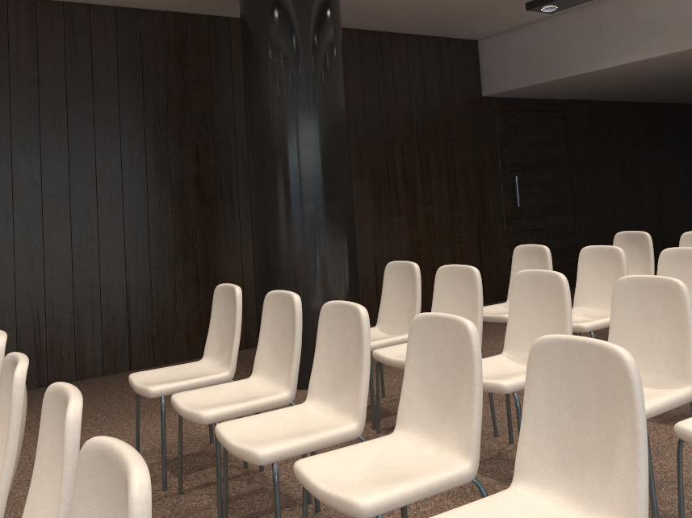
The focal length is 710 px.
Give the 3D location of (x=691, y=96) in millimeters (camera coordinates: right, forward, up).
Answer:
(4909, 9693, 2282)

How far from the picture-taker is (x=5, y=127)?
562cm

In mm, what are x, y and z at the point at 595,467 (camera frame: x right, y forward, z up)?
(652, 1941, -537)

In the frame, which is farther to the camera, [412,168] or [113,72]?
[412,168]

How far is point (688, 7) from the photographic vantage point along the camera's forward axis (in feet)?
19.7

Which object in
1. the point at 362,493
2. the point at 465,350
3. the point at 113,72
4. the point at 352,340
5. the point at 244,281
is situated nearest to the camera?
the point at 362,493

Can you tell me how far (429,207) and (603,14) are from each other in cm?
275

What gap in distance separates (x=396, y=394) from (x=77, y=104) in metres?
3.53

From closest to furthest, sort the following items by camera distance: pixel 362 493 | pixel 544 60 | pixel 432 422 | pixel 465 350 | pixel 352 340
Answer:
pixel 362 493, pixel 465 350, pixel 432 422, pixel 352 340, pixel 544 60

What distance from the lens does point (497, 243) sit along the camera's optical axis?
851cm

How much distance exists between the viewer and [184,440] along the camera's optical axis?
14.2ft

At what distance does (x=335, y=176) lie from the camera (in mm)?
5230

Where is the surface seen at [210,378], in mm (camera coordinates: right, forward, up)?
(-682, 3735, -588)

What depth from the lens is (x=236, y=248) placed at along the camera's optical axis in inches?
265

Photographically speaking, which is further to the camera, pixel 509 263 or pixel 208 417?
pixel 509 263

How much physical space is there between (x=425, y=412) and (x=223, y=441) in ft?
2.57

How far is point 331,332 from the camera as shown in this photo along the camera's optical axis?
10.1 feet

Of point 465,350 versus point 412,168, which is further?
point 412,168

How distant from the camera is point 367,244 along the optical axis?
7.51 m

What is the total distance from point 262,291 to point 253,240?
40 cm

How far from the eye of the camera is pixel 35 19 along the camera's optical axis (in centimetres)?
568

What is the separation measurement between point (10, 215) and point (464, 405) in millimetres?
4557

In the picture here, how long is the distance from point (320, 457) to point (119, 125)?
4.47m
